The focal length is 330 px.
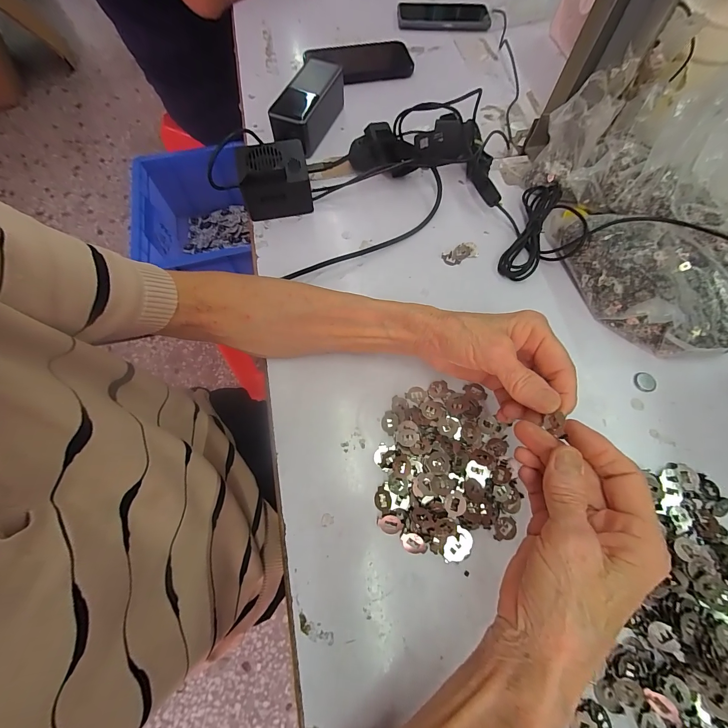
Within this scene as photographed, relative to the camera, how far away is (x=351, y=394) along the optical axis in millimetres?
309

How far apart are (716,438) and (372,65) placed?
675mm

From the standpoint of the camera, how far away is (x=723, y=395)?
0.315 m

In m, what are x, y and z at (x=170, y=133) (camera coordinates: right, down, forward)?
(-0.581, -0.695, 0.989)

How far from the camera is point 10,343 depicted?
188mm

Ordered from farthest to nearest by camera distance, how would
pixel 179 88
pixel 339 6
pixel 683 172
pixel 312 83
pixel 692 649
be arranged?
1. pixel 179 88
2. pixel 339 6
3. pixel 312 83
4. pixel 683 172
5. pixel 692 649

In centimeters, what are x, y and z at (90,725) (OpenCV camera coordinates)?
(-15.1, 19.9, 18.1)

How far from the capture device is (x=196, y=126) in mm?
876

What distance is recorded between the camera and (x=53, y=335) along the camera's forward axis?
0.668 ft

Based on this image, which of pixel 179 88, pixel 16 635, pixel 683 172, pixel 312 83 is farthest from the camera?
pixel 179 88

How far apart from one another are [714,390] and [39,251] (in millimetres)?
547

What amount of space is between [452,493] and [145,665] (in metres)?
0.243

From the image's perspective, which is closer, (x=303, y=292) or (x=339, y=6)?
(x=303, y=292)

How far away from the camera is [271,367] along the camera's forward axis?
31.5 cm

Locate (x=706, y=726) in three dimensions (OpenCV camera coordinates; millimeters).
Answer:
(226, 239, 217)

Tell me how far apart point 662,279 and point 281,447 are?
1.292 ft

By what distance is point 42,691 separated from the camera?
0.542ft

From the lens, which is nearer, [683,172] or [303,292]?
[303,292]

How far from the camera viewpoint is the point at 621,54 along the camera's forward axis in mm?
340

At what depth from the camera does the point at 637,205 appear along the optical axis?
0.339 metres

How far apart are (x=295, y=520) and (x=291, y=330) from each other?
15.8 cm

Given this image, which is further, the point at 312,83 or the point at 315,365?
the point at 312,83
